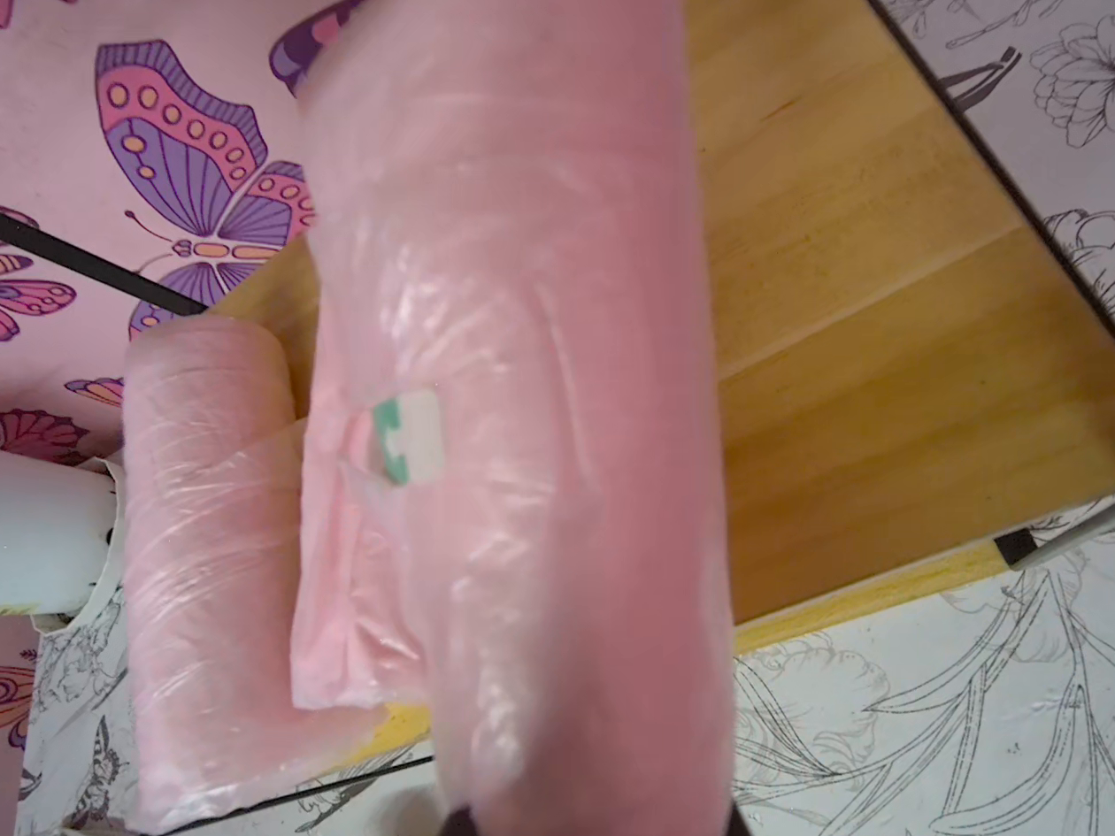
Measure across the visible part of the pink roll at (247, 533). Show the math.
Actual size ≈ 13.7 cm
Edges: (239, 321), (257, 800)
Size in pixels = √((257 - 239)² + (800 - 321)²) = 479 px
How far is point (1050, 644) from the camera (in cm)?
24.2
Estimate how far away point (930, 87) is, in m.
0.141
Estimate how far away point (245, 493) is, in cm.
16.8
